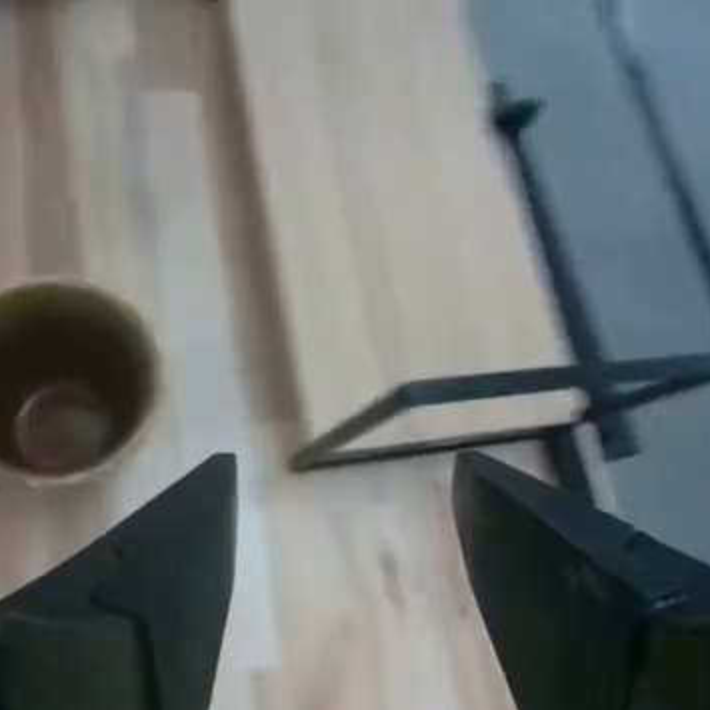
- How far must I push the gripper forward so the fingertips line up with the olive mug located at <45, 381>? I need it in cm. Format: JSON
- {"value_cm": 27.2}
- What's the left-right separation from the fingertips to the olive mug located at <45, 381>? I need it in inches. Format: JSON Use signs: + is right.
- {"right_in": -6.2}
